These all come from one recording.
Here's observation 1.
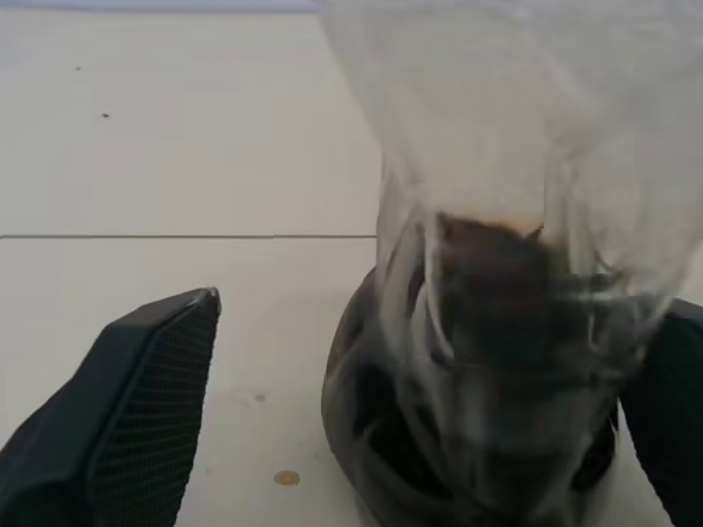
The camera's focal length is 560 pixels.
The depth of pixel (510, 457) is 7.0 cm.
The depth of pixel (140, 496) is 6.8 cm.
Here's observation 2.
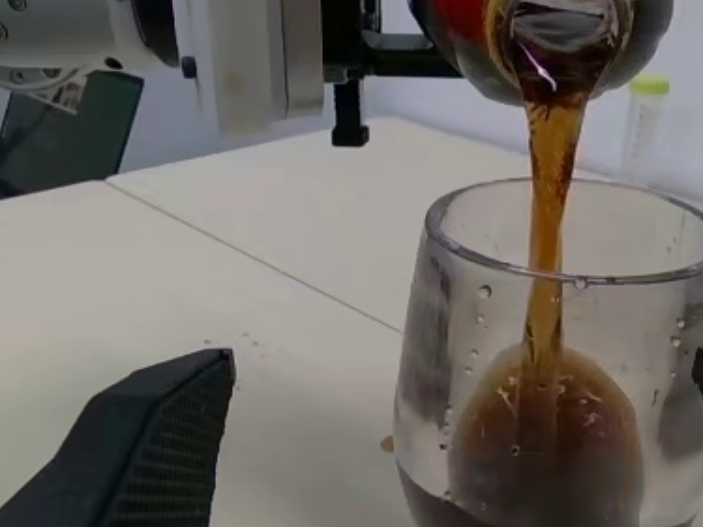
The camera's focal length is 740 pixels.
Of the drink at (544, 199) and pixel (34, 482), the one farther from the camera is the drink at (544, 199).
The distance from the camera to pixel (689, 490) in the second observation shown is 13.8 cm.
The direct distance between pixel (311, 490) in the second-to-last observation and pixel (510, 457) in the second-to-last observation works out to 4.4 cm.
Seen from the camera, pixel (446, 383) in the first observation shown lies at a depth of 6.8 cm.
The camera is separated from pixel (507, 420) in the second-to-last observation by 6.8 cm.
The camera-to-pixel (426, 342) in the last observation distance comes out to 14.8 cm.
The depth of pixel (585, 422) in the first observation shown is 7.2 cm.
